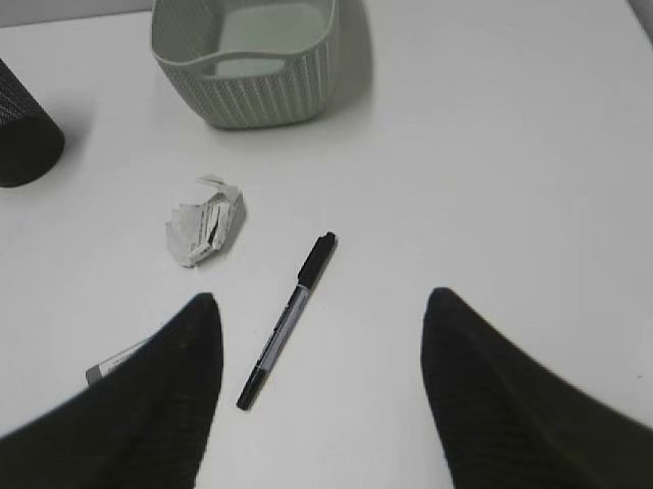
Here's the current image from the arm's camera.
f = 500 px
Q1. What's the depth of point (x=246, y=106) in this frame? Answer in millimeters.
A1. 415 millimeters

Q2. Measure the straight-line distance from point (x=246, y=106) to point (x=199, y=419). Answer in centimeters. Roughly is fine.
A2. 34 centimeters

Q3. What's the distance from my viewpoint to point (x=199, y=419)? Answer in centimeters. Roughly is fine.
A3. 10 centimeters

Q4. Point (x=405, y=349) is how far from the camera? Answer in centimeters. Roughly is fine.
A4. 33 centimeters

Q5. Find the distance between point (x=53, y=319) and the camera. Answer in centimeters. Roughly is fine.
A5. 37 centimeters

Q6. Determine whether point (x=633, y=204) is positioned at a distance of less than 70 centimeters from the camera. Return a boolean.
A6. true

